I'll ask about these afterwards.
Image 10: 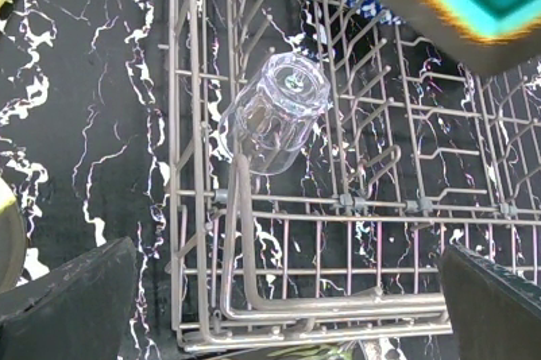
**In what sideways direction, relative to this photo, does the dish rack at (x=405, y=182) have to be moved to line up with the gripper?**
Left.

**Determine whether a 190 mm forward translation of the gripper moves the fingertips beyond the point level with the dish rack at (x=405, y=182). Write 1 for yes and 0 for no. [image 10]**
0

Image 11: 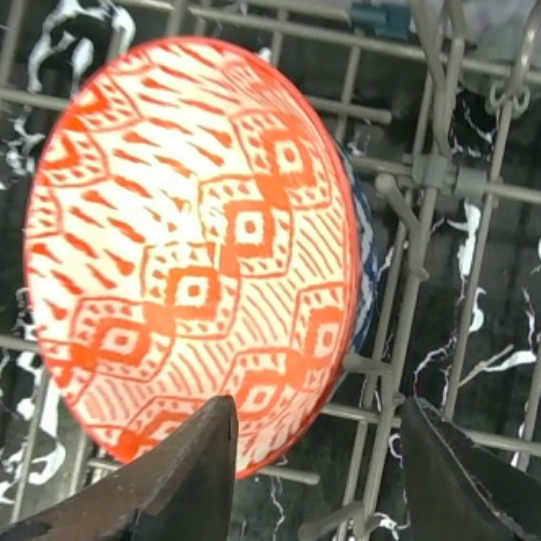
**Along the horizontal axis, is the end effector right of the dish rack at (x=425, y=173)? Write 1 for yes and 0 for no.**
0

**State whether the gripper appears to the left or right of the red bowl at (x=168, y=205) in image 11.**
Right.

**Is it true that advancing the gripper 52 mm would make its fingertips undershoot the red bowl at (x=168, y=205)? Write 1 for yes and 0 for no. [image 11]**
1

